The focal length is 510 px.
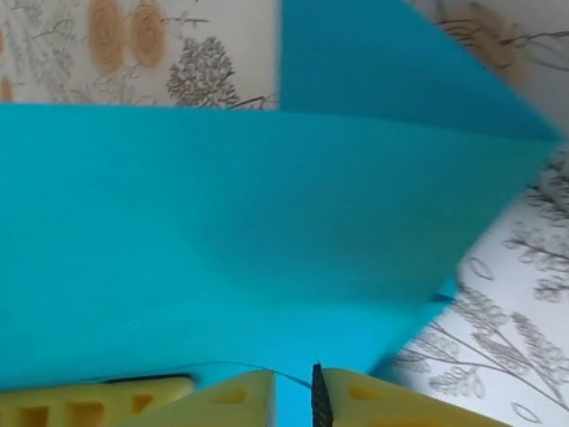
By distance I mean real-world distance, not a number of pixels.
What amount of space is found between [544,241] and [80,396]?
0.118m

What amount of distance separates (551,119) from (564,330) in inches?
1.87

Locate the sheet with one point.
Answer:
(197, 223)

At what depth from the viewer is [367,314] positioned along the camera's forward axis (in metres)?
0.122

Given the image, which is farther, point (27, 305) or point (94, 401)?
point (94, 401)

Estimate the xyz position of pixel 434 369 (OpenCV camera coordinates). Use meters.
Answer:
(0.042, 0.043, 0.143)

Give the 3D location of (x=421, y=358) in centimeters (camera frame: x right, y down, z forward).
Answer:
(3.9, 4.1, 14.5)

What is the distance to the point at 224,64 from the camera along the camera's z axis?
185 millimetres

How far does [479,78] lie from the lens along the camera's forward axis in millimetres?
113

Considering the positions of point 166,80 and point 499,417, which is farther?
point 166,80

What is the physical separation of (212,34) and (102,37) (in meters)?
0.093

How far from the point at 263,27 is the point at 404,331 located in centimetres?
10.5

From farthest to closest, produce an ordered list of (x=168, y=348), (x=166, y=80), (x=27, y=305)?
(x=166, y=80)
(x=168, y=348)
(x=27, y=305)

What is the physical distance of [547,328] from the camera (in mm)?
117

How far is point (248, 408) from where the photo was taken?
7.4 cm

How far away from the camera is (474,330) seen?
0.131m

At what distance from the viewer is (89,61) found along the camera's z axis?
265 millimetres

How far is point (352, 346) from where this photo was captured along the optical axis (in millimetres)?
135
